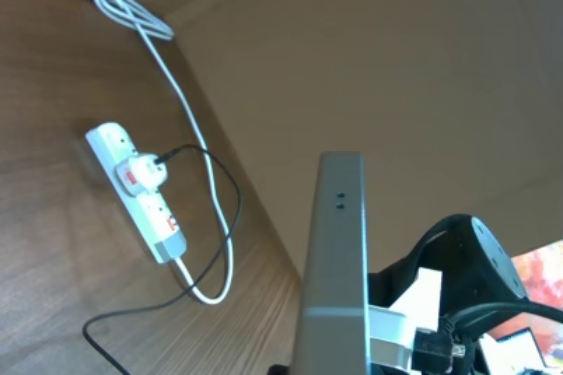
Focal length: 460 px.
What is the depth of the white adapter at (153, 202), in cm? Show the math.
Actual span ≈ 20.2 cm
Endpoints: (108, 123), (182, 253)
Span in pixels = √((182 - 108)² + (253 - 123)²) = 150 px
Depth = focal length × actual span / span in pixels = 460 × 20.2 / 150 = 61.9 cm
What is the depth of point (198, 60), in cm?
95.2
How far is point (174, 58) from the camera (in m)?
0.907
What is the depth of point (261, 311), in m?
0.848
